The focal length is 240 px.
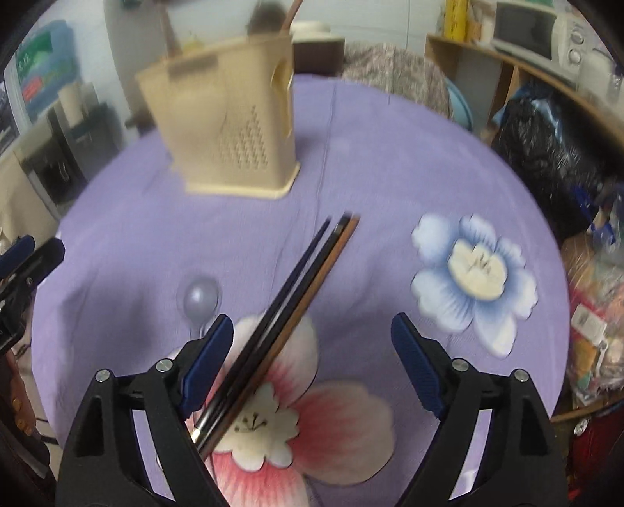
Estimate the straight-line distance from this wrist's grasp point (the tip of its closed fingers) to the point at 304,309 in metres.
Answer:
0.034

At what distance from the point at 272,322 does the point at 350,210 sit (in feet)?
0.403

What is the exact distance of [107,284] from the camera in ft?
0.592

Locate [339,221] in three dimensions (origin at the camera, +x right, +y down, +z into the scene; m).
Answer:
(0.024, -0.027, 0.210)

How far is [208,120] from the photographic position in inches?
6.63

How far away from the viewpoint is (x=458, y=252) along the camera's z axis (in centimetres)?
18.5

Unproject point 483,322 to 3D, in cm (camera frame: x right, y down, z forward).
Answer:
(13.4, 5.5, 14.6)

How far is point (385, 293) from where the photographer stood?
0.169 meters

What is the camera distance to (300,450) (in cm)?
10.8

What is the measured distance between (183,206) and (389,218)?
0.218 metres

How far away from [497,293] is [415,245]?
0.088 m

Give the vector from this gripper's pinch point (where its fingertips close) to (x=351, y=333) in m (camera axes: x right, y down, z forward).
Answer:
(0.026, 0.018, 0.024)

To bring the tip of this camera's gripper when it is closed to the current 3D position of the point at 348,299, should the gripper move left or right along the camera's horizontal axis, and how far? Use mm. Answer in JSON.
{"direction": "right", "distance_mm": 25}

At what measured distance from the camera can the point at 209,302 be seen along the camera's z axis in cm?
17.0

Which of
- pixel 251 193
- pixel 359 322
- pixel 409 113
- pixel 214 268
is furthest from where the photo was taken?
pixel 409 113

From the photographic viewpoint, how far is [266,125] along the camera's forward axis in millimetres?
170

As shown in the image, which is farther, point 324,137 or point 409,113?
point 409,113

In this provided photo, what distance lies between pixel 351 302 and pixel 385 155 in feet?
0.649

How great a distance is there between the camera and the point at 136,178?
11.36 inches

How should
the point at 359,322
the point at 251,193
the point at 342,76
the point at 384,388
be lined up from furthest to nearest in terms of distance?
the point at 342,76 → the point at 251,193 → the point at 359,322 → the point at 384,388

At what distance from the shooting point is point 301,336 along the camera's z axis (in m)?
0.154

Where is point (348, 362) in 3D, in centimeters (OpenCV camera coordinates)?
(2.4, 7.1, 14.2)

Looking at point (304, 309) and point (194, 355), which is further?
point (304, 309)

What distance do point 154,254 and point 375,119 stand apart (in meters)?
0.361

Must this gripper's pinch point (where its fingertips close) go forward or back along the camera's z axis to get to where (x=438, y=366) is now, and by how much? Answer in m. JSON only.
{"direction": "back", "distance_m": 0.058}

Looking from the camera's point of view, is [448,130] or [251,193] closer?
[251,193]

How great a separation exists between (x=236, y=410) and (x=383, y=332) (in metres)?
0.111
